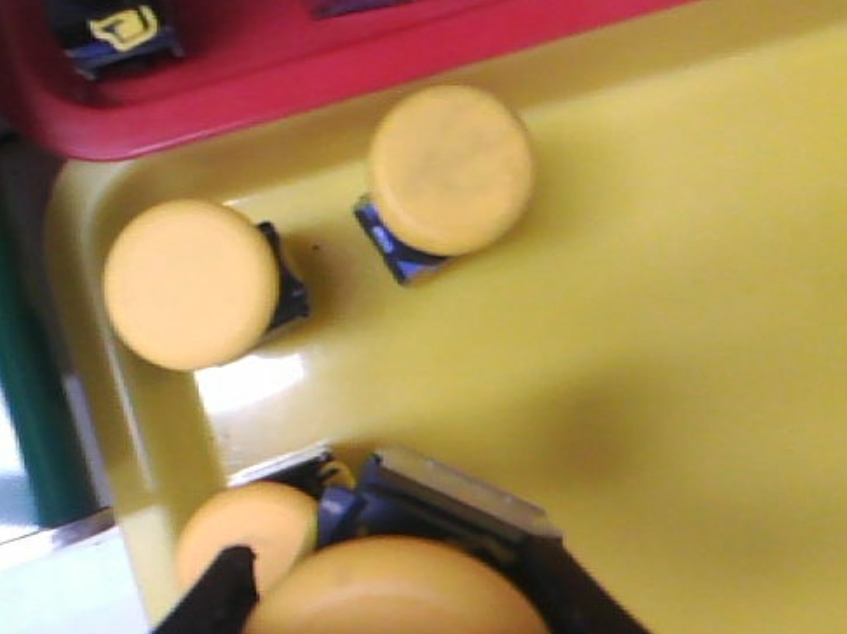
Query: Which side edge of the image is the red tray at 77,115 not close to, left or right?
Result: Right.
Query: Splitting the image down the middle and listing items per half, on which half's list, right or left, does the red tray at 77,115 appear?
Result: Left.
